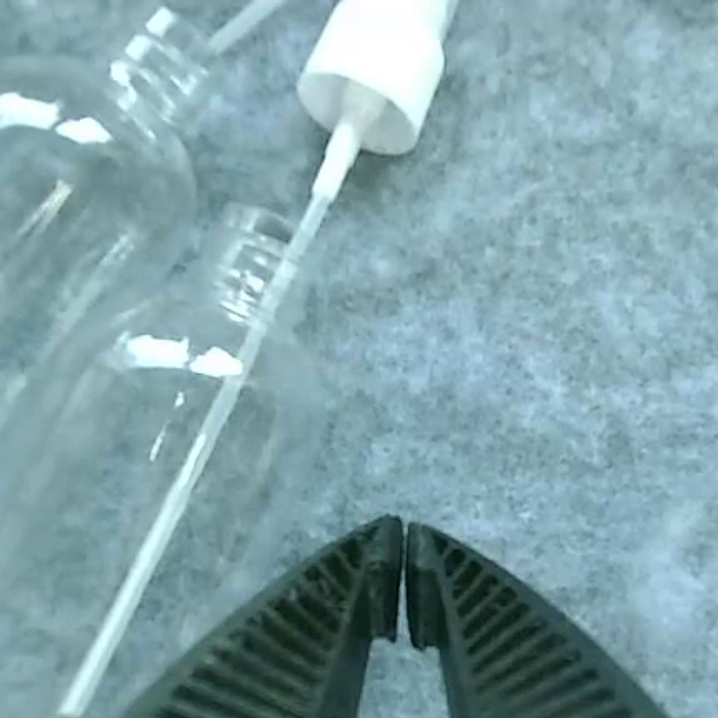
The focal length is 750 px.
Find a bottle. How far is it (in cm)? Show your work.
Location: (175, 420)
Endpoints: (18, 415), (196, 604)
Size in the image = sqrt((196 - 18)**2 + (604 - 415)**2) = 260 px
True size ~ 4.8 cm
Distance = focal length * true size / size in the image = 750 * 4.8 / 260 = 13.8 cm
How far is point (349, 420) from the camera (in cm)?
13.7
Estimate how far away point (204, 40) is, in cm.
14.8
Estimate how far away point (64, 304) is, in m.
0.14
